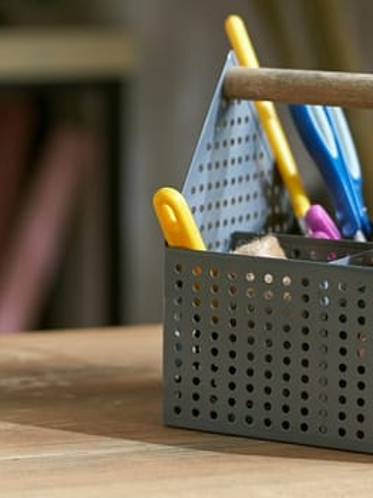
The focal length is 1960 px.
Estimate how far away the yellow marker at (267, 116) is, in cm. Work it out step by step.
Edges: (230, 15), (305, 214)
True size parallel to the image plane ≈ 12.2 cm
Size in pixels = √((305 − 230)² + (214 − 15)²) = 213 px
Depth = focal length × true size / size in pixels = 1960 × 12.2 / 213 = 112.3 cm
